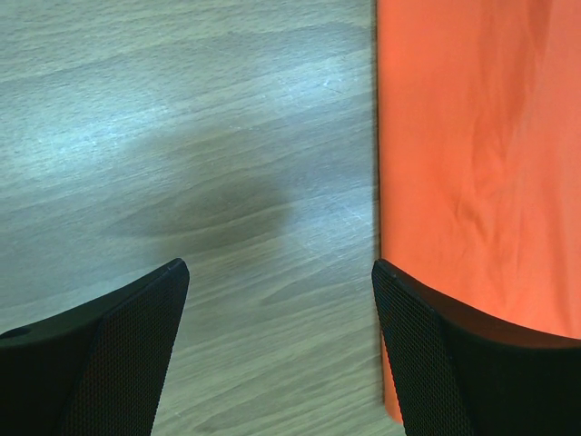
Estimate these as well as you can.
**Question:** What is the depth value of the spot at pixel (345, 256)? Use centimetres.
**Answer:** 22.2 centimetres

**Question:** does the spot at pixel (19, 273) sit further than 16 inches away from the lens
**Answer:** No

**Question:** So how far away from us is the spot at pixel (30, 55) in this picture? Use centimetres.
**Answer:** 16.1 centimetres

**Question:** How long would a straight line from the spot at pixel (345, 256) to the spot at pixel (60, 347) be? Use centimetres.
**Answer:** 17.2 centimetres

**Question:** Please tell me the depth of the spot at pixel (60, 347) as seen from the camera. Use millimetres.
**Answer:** 69 millimetres

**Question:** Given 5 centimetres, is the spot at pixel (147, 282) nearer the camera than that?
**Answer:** No

